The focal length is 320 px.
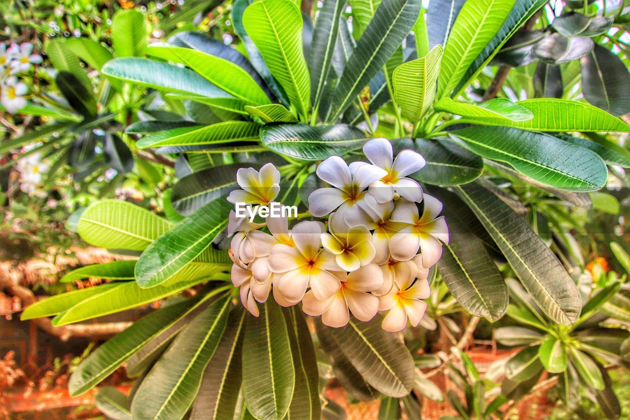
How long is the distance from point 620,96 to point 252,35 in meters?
0.54

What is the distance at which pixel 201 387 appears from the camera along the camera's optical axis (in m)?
0.44

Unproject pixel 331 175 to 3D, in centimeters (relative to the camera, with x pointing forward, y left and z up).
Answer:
(30, -2, 3)

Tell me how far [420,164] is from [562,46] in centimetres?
37

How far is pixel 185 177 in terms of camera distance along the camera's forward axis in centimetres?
48

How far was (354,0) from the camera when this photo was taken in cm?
45

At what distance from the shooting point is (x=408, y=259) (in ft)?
0.94

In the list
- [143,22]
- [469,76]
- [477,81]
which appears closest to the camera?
[469,76]

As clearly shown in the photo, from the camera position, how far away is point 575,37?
477 mm

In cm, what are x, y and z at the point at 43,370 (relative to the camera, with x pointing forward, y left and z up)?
(96, 82, -49)

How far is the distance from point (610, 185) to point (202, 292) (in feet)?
2.13

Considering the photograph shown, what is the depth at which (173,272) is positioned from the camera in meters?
0.35

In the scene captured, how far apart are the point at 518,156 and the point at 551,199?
20.6 inches

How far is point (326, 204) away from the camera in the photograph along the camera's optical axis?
0.29 metres

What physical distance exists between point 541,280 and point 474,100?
1.59 feet

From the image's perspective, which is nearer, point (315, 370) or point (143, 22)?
point (315, 370)

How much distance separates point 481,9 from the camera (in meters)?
0.35

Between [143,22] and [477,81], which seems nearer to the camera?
[143,22]

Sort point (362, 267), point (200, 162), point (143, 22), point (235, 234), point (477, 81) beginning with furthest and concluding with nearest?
point (477, 81)
point (143, 22)
point (200, 162)
point (235, 234)
point (362, 267)

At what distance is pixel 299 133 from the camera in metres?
0.38

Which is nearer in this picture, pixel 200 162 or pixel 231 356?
pixel 231 356

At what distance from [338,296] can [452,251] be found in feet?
0.57

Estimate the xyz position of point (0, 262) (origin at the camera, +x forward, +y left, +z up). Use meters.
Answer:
(0.90, 0.89, -0.15)
